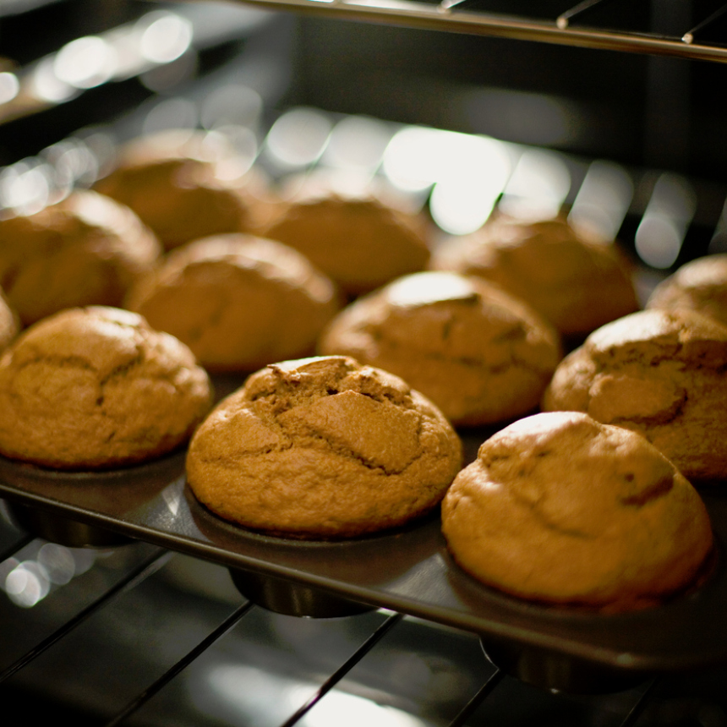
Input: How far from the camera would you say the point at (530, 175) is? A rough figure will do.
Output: 0.64m.
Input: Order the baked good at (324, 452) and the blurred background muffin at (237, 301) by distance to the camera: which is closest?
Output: The baked good.
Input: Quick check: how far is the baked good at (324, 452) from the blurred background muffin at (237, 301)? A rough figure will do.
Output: 0.10m.
